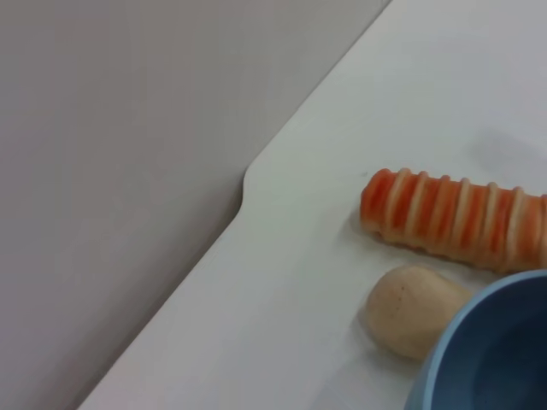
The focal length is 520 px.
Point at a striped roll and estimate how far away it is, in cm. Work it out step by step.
Pixel: (489, 226)
Opposite edges: (449, 258), (462, 180)
Span in the image = sqrt((462 - 449)**2 + (258 - 180)**2) = 79 px
Real span ~ 5.8 cm
Depth = focal length * real span / span in the image = 520 * 5.8 / 79 = 38.2 cm
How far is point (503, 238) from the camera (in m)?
0.346
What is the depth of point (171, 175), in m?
0.387
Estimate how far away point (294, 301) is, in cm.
37.4
